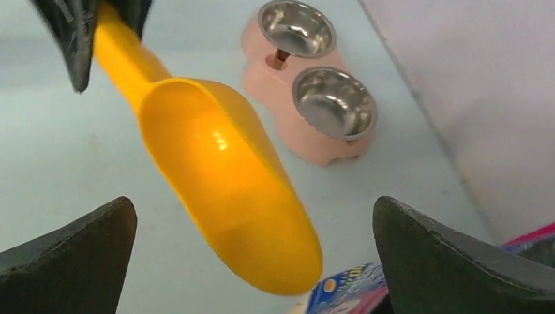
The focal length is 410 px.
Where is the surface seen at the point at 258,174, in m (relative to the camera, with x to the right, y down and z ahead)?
(-0.008, 0.008, 0.174)

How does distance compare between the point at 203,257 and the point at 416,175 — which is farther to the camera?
the point at 416,175

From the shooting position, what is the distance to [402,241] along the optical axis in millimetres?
122

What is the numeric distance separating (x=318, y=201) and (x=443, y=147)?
0.896ft

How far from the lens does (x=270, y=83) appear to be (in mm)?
592

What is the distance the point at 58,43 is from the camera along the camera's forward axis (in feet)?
0.767

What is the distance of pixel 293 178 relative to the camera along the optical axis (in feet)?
1.863

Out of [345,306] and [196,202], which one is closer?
[196,202]

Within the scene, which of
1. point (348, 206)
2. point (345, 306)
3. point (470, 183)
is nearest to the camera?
point (345, 306)

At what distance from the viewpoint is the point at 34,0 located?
23.2 cm

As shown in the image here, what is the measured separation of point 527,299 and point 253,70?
1.860ft

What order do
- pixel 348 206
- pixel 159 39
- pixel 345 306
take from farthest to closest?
1. pixel 159 39
2. pixel 348 206
3. pixel 345 306

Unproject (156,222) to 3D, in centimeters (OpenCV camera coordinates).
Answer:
(-14.5, 7.8, 47.2)

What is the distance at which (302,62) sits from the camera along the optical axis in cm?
61.9

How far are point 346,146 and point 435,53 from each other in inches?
10.88

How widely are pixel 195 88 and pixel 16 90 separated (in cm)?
44.2

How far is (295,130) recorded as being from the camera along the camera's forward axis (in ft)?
1.869

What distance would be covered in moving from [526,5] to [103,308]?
2.117ft

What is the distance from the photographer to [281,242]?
16.7cm

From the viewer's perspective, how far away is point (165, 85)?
0.191m

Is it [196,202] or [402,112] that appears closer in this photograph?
[196,202]

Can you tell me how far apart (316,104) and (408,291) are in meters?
0.529

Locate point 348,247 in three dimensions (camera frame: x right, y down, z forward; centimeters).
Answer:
(9.2, 11.9, 53.6)
